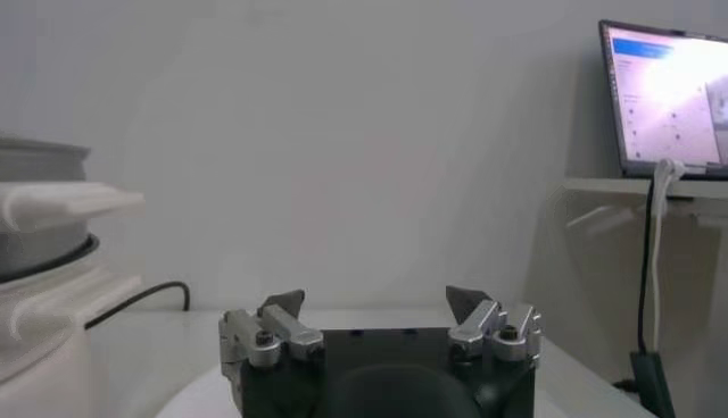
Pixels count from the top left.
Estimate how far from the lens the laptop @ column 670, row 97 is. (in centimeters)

It's 59 cm away.

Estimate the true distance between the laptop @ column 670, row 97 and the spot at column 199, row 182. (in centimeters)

The distance is about 73 cm.

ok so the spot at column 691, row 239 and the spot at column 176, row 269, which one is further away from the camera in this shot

The farther one is the spot at column 691, row 239.

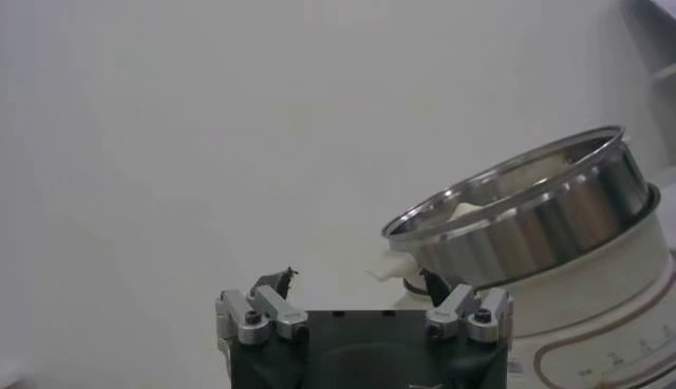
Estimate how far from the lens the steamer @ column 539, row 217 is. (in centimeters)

It's 30 cm away.

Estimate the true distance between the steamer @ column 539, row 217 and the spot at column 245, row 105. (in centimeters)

The distance is about 56 cm.

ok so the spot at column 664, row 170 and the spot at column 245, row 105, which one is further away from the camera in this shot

The farther one is the spot at column 664, row 170.

